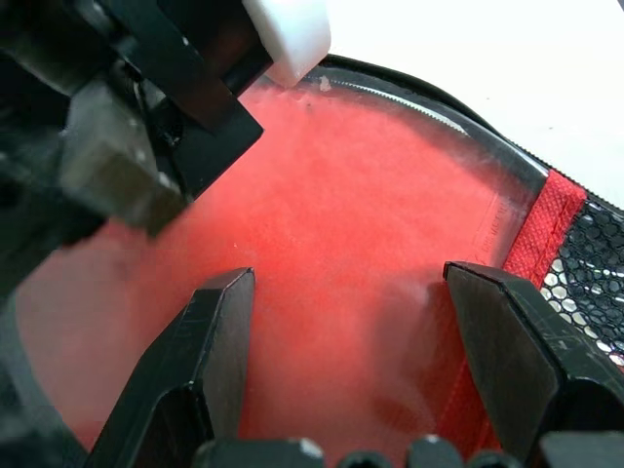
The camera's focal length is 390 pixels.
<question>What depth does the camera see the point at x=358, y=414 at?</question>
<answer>I'd say 95 millimetres.</answer>
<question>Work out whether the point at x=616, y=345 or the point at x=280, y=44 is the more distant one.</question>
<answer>The point at x=616, y=345 sits farther back.</answer>
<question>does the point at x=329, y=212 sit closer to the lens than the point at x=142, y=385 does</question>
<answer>No.</answer>
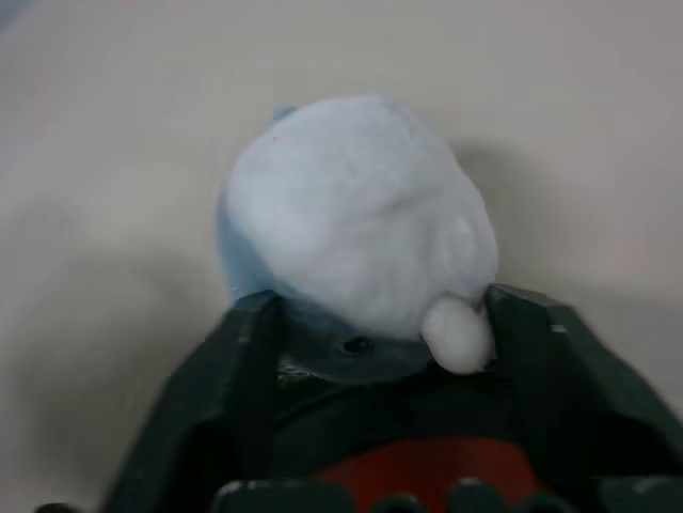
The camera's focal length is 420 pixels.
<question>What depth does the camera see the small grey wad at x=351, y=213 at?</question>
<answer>I'd say 84 millimetres.</answer>
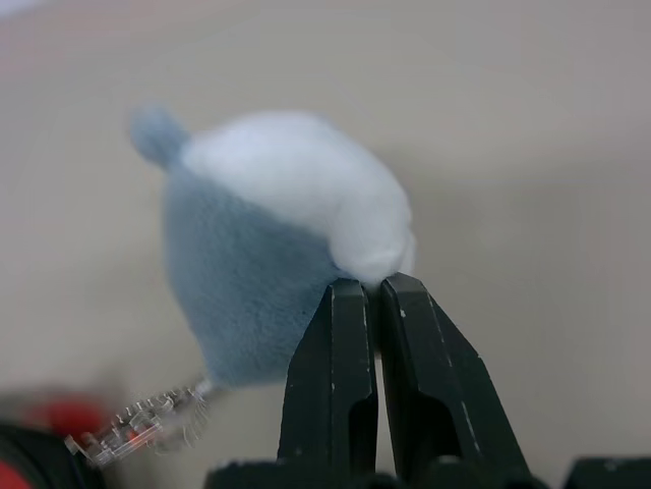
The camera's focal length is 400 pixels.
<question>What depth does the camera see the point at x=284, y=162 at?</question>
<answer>I'd say 87 millimetres.</answer>
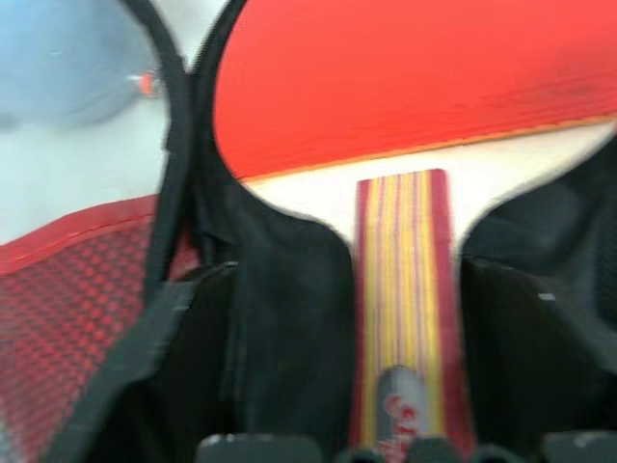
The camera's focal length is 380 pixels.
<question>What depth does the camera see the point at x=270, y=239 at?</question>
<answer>I'd say 124 millimetres.</answer>
